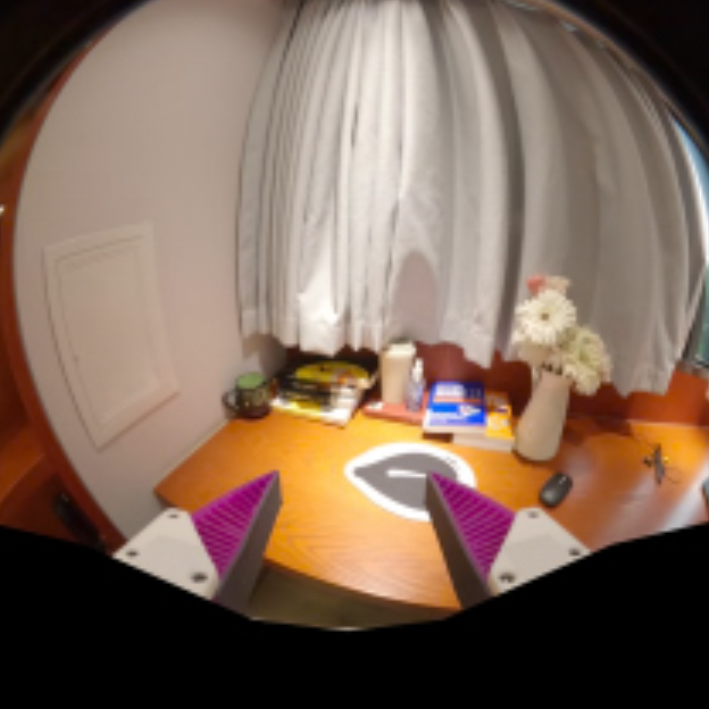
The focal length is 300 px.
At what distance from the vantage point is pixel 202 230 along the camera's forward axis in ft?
1.791

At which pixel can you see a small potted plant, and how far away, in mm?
[250, 393], 704 mm

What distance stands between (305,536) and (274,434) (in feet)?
1.003

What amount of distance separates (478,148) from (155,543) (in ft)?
2.504

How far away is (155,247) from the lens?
43.9 cm

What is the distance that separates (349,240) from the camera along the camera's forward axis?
1.921 ft

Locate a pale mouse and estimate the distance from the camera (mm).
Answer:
[557,489], 442 mm

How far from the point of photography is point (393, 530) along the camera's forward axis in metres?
0.440

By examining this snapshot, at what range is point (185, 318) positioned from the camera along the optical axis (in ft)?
1.827

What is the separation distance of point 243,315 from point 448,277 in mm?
518

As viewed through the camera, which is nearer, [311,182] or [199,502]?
[199,502]

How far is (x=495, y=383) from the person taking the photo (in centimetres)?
77.3

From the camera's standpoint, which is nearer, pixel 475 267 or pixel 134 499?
pixel 134 499

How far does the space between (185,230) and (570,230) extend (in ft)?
2.892

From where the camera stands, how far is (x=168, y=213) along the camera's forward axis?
0.445 metres

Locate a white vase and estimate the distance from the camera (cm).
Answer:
(543, 414), 53.9 cm

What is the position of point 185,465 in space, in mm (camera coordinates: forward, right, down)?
(565, -383, 250)

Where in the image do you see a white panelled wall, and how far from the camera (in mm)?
[110,322], 375 mm

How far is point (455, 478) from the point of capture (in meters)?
0.540

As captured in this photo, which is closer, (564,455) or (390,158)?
(390,158)

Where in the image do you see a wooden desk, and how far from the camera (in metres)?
(308, 526), 0.447 metres

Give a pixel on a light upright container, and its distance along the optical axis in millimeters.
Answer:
[400,380], 731 millimeters

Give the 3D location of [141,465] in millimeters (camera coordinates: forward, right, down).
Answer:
(458, -433, 224)
